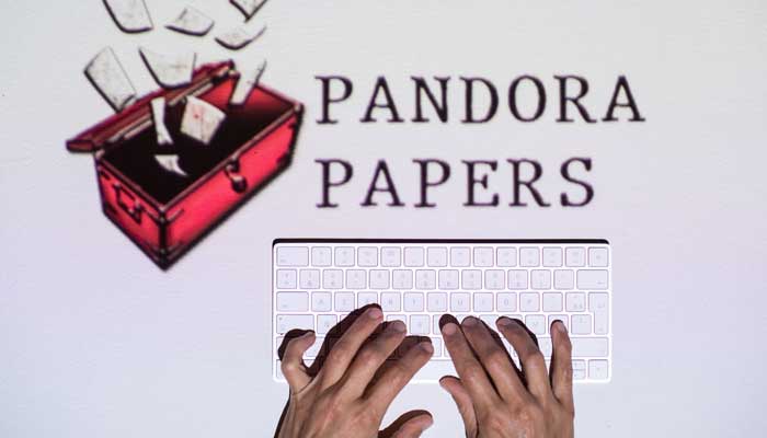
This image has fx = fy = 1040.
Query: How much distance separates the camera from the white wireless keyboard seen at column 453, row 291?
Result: I'd estimate 86.6cm.
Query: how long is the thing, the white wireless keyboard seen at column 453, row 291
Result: Around 27.9cm long.
